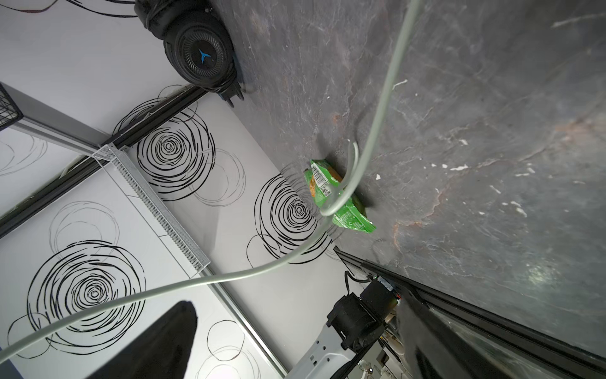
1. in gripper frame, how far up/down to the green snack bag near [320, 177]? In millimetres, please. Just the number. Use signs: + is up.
-37
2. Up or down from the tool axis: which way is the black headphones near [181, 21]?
up
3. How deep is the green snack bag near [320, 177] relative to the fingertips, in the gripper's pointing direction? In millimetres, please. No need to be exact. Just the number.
220
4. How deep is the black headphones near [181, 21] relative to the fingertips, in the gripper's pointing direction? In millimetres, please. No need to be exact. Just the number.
313
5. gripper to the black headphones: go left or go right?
left
